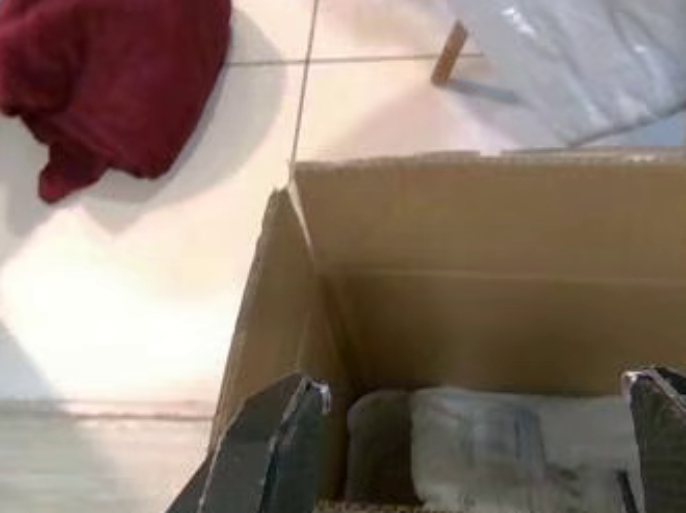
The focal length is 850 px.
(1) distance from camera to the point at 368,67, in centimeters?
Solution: 111.5cm.
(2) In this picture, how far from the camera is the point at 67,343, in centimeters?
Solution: 93.2cm.
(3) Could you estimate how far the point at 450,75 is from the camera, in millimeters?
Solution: 1069mm.
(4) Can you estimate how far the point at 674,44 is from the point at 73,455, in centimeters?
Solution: 67.8cm.
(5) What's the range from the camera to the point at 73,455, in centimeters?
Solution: 85.5cm.
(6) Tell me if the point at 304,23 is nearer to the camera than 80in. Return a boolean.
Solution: True
